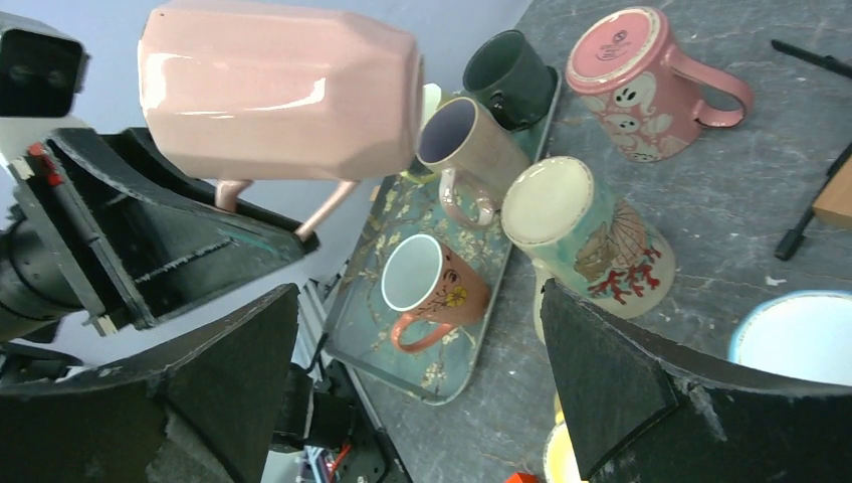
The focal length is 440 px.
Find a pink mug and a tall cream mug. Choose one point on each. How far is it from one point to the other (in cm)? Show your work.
Pink mug: pixel (634, 77), depth ≈ 33.9 cm
Tall cream mug: pixel (587, 238), depth ≈ 29.5 cm
Offset across the image ≈ 13.8 cm
Depth offset = 33.9 − 29.5 = 4.4 cm
Total distance = √(offset across the image² + depth offset²) = √(13.8² + 4.4²) = 14.5 cm
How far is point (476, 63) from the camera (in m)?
0.550
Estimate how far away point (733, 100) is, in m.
0.375
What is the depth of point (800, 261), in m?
0.306
